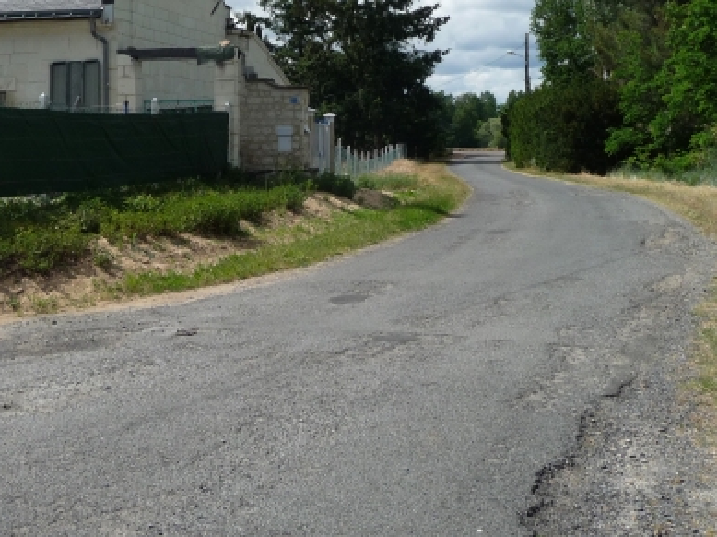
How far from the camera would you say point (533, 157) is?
55581 millimetres

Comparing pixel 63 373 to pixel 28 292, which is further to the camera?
pixel 28 292

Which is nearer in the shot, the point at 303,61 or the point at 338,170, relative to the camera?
the point at 338,170

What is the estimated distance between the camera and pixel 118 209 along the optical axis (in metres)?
15.4

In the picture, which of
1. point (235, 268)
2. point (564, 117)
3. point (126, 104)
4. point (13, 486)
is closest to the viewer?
point (13, 486)

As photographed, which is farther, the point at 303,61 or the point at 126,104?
the point at 303,61

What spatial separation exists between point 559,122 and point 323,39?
43.7 ft

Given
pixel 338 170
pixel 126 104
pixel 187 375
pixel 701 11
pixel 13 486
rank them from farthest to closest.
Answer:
pixel 701 11 → pixel 338 170 → pixel 126 104 → pixel 187 375 → pixel 13 486

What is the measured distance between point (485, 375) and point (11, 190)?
29.4ft

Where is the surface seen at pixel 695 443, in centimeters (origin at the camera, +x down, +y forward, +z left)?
(101, 643, -196)

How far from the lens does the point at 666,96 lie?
4169 centimetres

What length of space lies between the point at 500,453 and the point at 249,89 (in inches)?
683

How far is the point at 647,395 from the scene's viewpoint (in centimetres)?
753

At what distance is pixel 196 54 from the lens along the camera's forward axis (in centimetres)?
2097

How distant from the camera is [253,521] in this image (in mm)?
5008

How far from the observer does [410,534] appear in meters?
4.92

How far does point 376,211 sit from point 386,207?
0.93m

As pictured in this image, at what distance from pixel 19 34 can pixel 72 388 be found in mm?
15978

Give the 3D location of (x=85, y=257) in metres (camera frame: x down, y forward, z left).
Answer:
(-0.14, 13.32, 3.48)

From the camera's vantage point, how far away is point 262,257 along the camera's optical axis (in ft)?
49.8

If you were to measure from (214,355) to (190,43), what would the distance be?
59.7 ft

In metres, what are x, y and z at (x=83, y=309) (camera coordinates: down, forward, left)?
(0.45, 11.69, 3.07)

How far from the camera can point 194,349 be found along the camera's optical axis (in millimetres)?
8927
